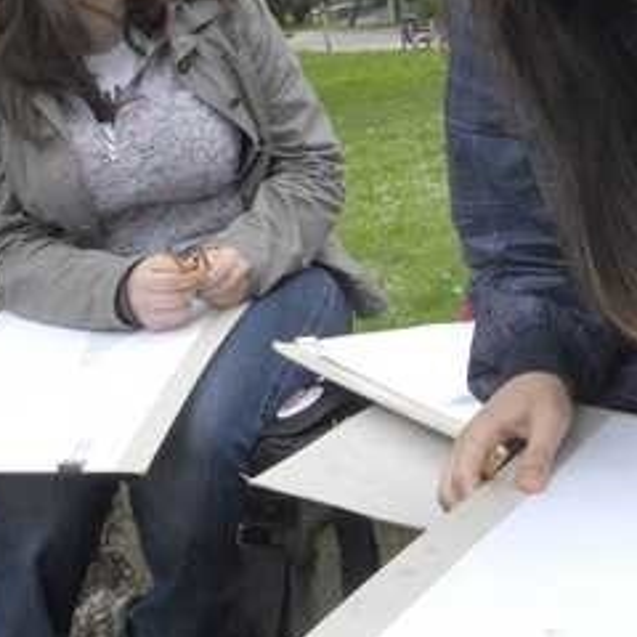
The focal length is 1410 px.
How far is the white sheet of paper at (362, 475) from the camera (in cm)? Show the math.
Edges: (264, 470), (435, 520)
Physical size: about 23.3 cm
Size in pixels = sqrt((435 - 264)^2 + (520 - 470)^2) = 178 px
Depth = focal length * physical size / size in pixels = 1410 * 23.3 / 178 = 184.6 cm
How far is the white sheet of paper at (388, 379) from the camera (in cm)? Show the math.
Edges: (277, 347), (472, 330)
Physical size: about 28.2 cm
Size in pixels = sqrt((472 - 277)^2 + (347 - 330)^2) = 196 px
Depth = focal length * physical size / size in pixels = 1410 * 28.2 / 196 = 202.9 cm
